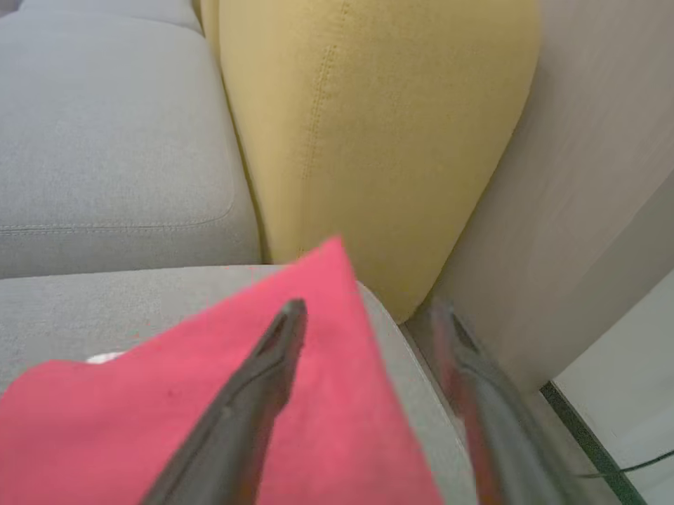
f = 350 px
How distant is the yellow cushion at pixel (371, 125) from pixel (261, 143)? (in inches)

9.1

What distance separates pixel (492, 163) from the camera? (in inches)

17.9

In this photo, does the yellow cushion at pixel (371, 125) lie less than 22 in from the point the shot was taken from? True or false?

True.

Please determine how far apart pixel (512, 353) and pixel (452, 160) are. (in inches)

12.9

